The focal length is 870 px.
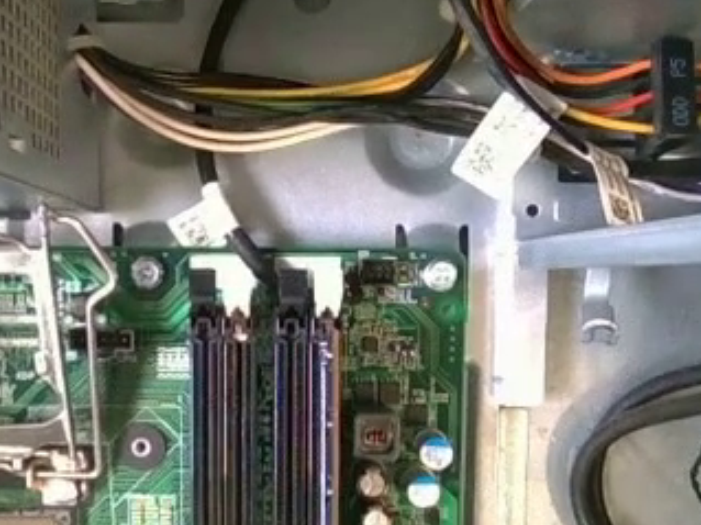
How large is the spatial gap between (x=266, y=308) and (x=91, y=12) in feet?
0.28

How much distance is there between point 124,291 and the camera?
0.693ft

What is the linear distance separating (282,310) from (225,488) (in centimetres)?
4.7

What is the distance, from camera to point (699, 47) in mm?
210

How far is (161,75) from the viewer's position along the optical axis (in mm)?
203

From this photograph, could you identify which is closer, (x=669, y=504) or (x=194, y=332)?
(x=194, y=332)

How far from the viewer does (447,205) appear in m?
0.23

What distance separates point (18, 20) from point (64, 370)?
76mm

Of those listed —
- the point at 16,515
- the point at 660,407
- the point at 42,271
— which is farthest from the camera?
the point at 660,407

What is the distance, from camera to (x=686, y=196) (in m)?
0.22

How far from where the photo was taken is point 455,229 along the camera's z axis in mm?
228

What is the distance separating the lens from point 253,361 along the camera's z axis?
208 millimetres

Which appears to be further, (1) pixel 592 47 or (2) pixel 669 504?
(2) pixel 669 504

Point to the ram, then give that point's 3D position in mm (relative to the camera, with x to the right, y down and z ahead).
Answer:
(295, 451), at (-14, 46, 208)

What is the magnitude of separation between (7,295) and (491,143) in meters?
0.12

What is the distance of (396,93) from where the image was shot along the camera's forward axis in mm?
217

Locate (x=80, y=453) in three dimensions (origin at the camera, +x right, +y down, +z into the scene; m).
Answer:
(-0.066, 0.047, 0.204)

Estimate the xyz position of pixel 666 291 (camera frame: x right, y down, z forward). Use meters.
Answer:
(0.083, 0.008, 0.238)
